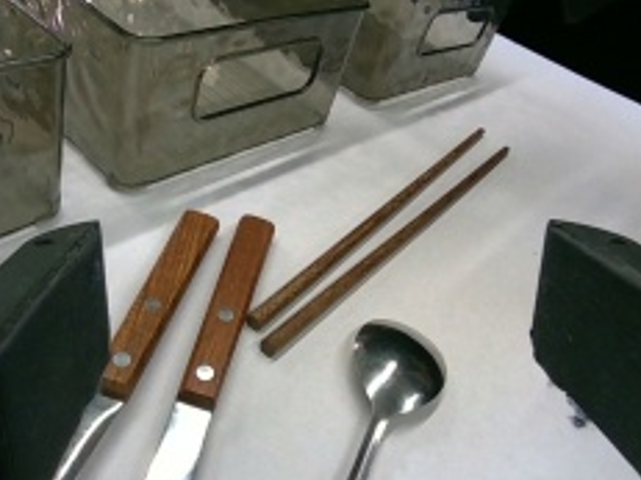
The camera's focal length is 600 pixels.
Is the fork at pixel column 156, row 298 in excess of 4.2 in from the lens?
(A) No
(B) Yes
(B)
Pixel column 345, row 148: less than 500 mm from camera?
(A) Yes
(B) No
(A)
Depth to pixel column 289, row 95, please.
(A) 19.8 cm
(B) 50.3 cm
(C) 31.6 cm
(C)
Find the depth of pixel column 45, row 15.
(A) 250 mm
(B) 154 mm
(A)
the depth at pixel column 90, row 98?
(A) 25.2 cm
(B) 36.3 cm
(A)
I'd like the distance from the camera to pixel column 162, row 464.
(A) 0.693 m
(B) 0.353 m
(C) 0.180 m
(C)
